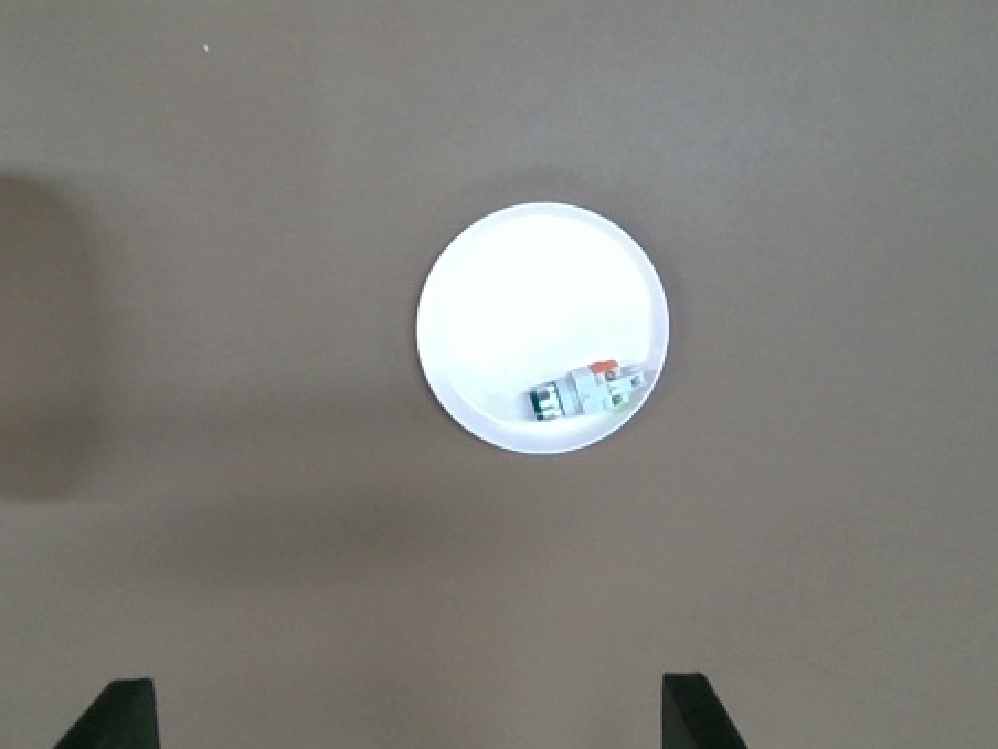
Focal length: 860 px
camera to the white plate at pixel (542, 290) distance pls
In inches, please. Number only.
25
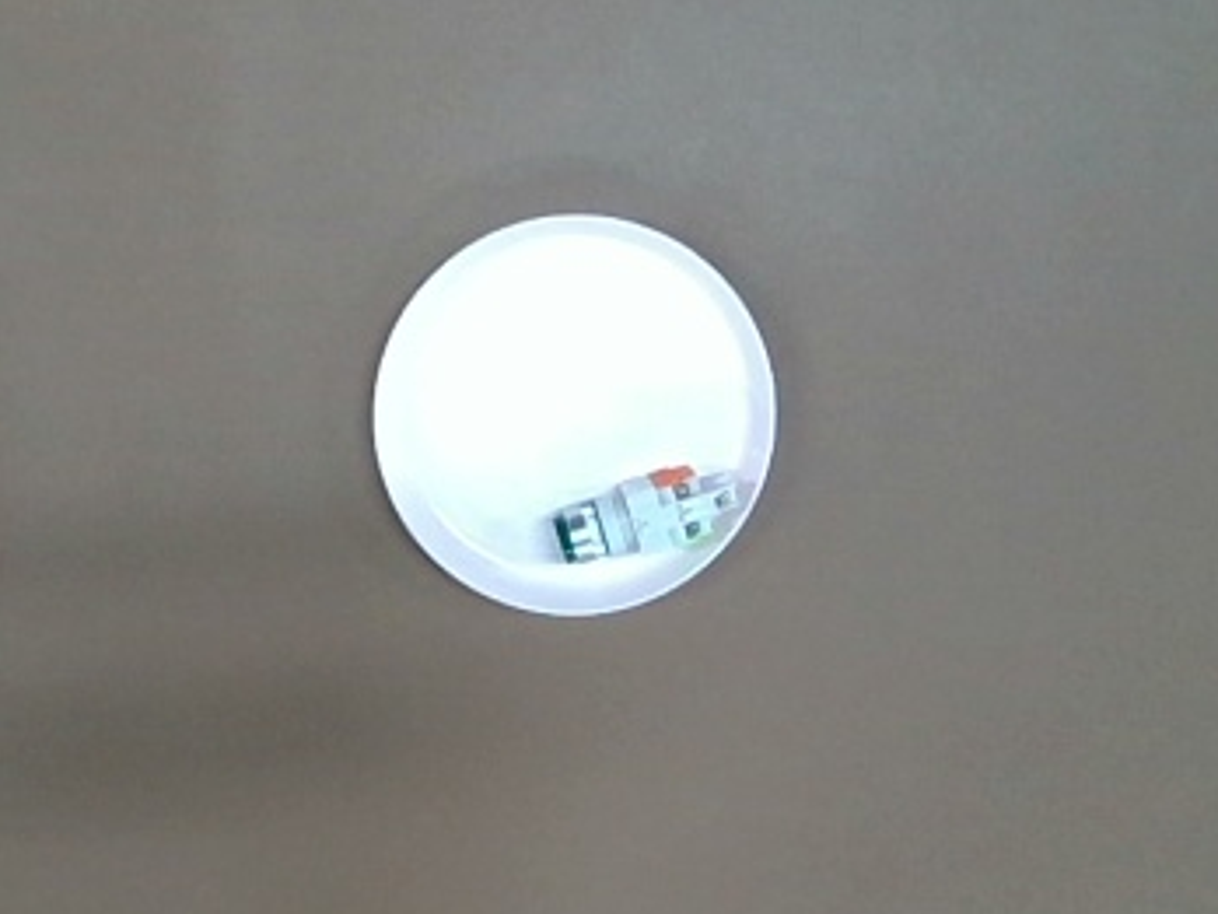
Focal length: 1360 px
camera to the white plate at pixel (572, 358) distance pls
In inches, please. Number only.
25
